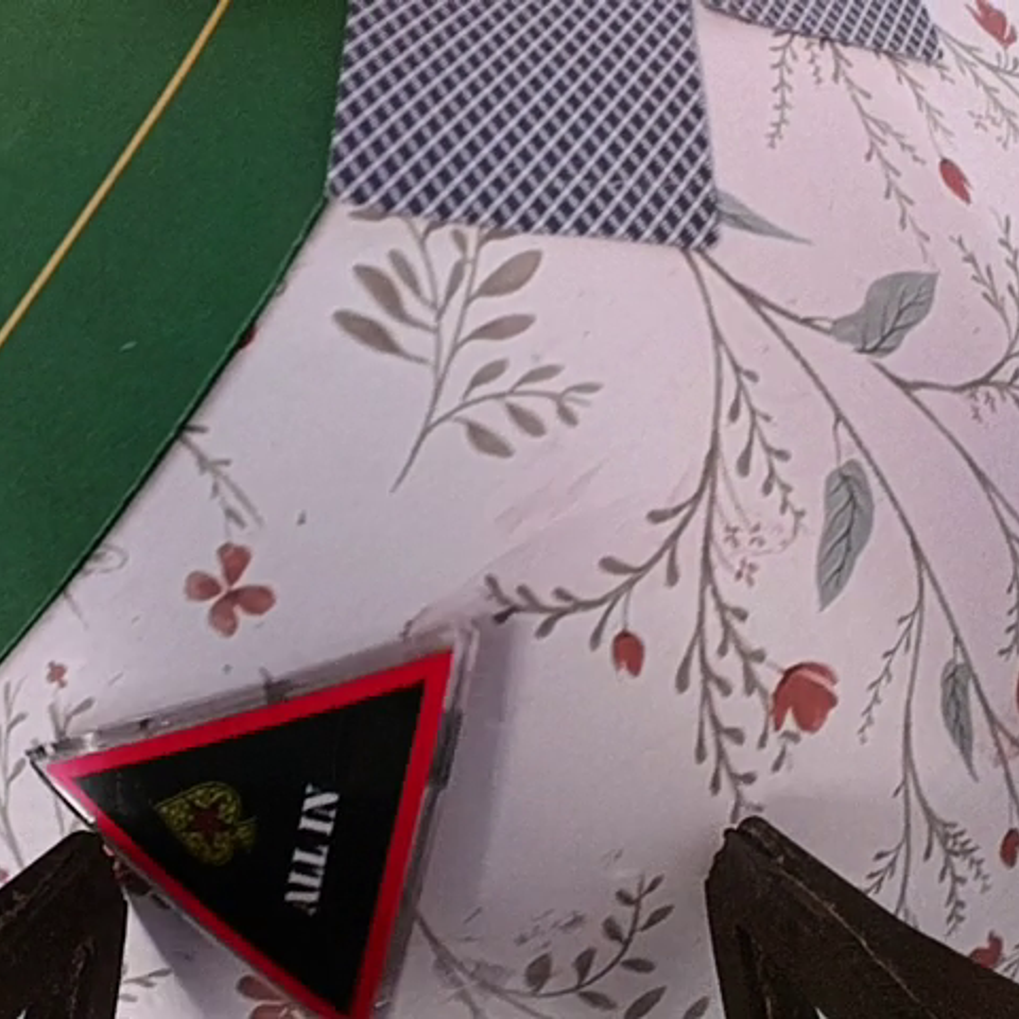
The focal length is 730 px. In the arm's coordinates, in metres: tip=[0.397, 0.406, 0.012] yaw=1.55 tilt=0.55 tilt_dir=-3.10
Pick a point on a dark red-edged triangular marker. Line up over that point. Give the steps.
Dark red-edged triangular marker: pixel (268, 816)
Going straight down, the gripper lands at: (416, 875)
Offset right in the image ≈ -0.019 m
Offset up in the image ≈ 0.010 m
Image right, in the arm's axes = (cos(yaw), sin(yaw)) = (cos(1.55), sin(1.55)) = (0.021, 1.000)
Image up, in the arm's axes = (-sin(yaw), cos(yaw)) = (-1.000, 0.021)
Move = offset right × image right + offset up × image up = -0.019 × (0.021, 1.000) + 0.010 × (-1.000, 0.021) = (-0.010, -0.019) m
New position = tip + move = (0.397, 0.406) + (-0.010, -0.019) = (0.387, 0.387) m
Distance to move = √((-0.010)² + (-0.019)²) = 0.021 m
Lined up to begin with (within 0.02 m)? 0.021 ≥ 0.02, so no
